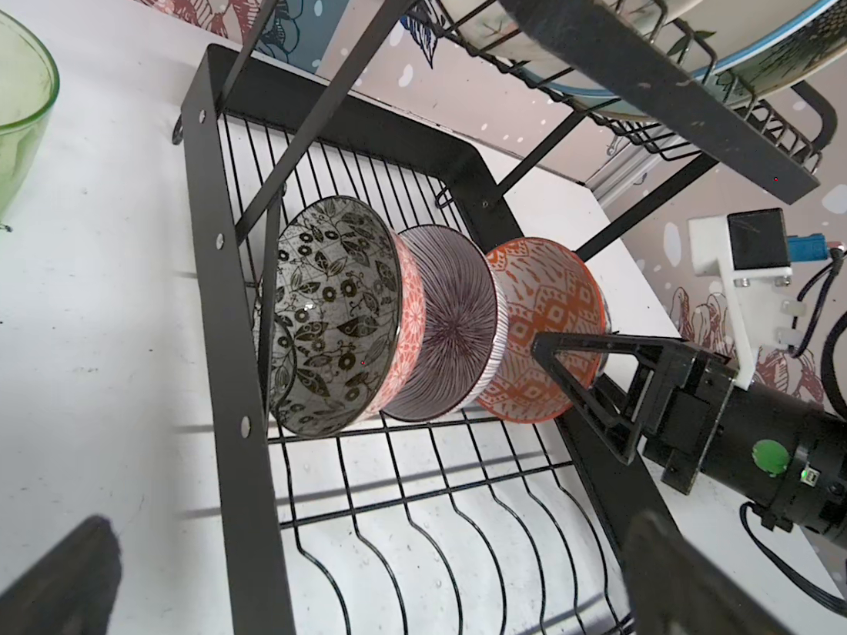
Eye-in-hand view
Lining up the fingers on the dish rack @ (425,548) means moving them 1.4 inches right and 7.7 inches down.
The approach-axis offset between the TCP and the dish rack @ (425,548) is 5.2 inches.
